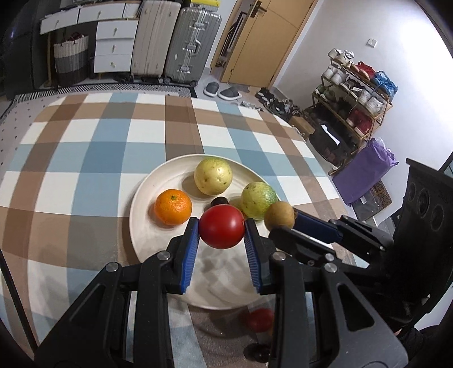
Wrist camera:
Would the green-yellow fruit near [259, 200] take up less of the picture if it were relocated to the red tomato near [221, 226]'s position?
no
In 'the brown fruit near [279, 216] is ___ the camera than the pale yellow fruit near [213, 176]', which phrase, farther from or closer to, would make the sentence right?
closer to
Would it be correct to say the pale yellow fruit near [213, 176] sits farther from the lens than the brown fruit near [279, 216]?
yes
